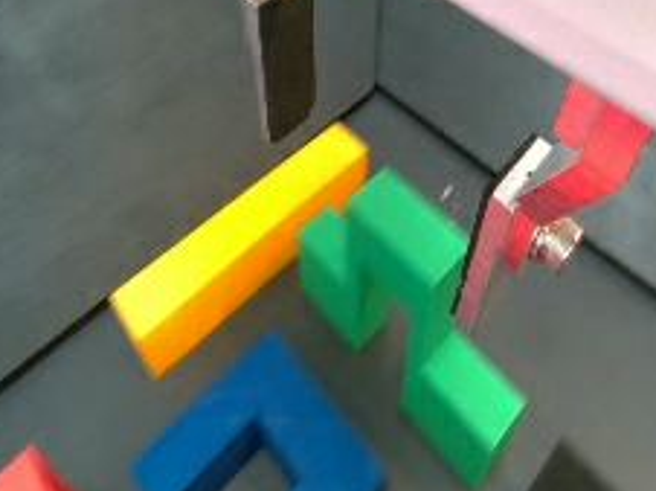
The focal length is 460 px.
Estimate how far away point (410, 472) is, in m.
0.27
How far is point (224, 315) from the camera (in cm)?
32.6
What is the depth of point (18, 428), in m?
0.29
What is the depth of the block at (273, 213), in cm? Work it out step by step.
True size: about 20.0 cm
Opposite edges: (131, 341), (356, 140)
Size in the image = sqrt((356 - 131)^2 + (341 - 140)^2) = 302 px
Distance from the camera = focal length * true size / size in the image = 460 * 20.0 / 302 = 30.5 cm
